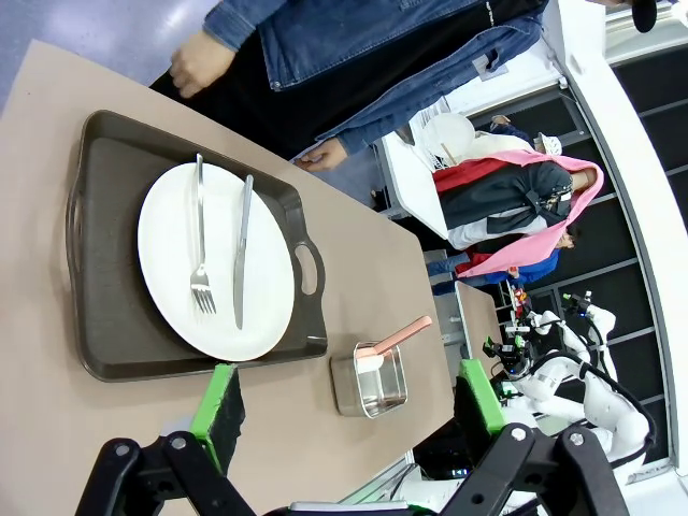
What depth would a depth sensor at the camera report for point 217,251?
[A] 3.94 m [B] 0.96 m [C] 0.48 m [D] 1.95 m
C
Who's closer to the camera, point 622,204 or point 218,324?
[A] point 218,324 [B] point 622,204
A
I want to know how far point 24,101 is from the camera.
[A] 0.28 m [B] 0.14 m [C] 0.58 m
A
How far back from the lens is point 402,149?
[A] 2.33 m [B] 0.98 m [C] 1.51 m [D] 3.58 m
C
